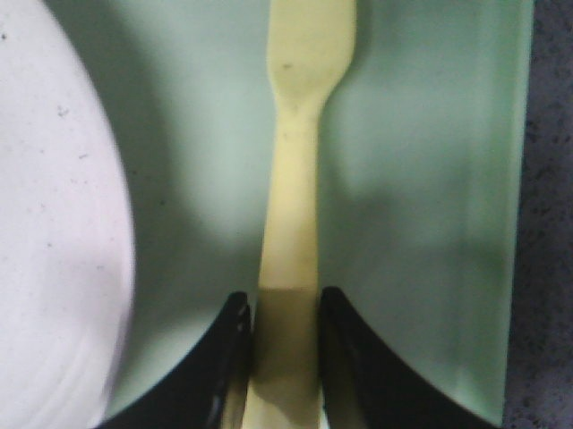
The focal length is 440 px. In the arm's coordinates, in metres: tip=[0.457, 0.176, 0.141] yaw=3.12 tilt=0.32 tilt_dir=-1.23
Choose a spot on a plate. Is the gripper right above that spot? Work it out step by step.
Plate: pixel (66, 240)
Where the gripper would land: (295, 324)
Error right in the picture: about -0.067 m
Error up in the picture: about 0.023 m
Picture right, in the arm's axes = (cos(yaw), sin(yaw)) = (cos(3.12), sin(3.12)) = (-1.000, 0.022)
Picture up, in the arm's axes = (-sin(yaw), cos(yaw)) = (-0.022, -1.000)
Move = error right * picture right + error up * picture up = -0.067 * (-1.000, 0.022) + 0.023 * (-0.022, -1.000) = (0.066, -0.024) m
Goal = tip + move = (0.457, 0.176) + (0.066, -0.024) = (0.523, 0.152) m
Distance to move = sqrt(0.066^2 + (-0.024)^2) = 0.070 m
Lined up (within 0.02 m)? 0.070 >= 0.02, so no
